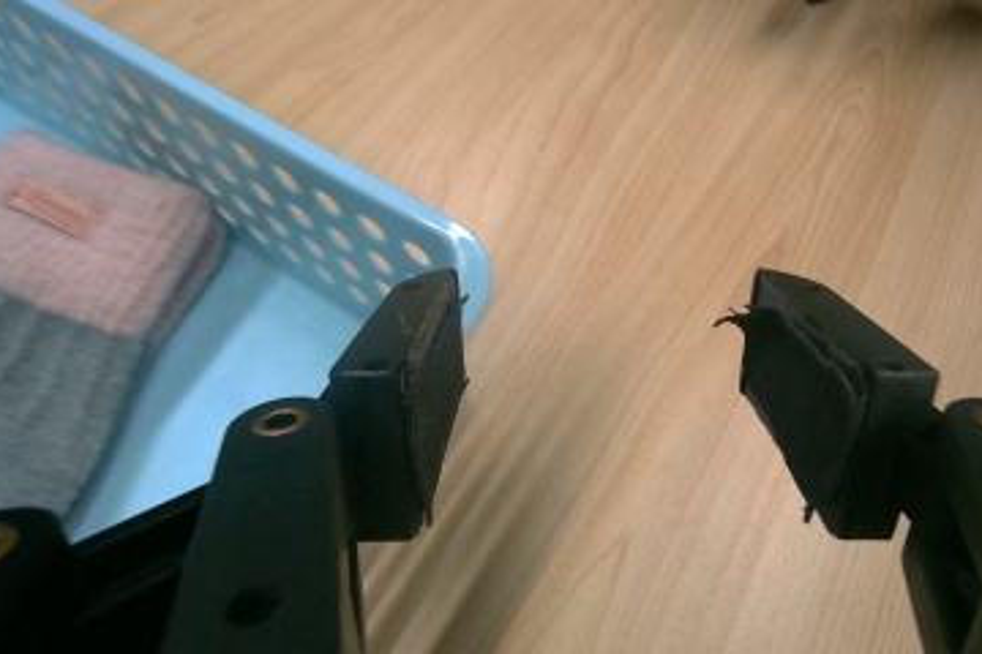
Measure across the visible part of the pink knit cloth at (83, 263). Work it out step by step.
Real span ~ 5.2 cm
Edges: (65, 317), (117, 168)
Span in pixels = sqrt((117 - 65)**2 + (317 - 168)**2) = 158 px
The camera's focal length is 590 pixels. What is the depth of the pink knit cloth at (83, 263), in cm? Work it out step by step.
Distance from the camera = focal length * real span / span in pixels = 590 * 5.2 / 158 = 19.4 cm
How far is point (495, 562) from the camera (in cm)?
18.9
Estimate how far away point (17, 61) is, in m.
0.21
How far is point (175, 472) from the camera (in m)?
0.19
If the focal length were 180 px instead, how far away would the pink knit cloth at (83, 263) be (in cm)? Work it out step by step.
Distance from the camera = focal length * real span / span in pixels = 180 * 5.2 / 158 = 5.9 cm
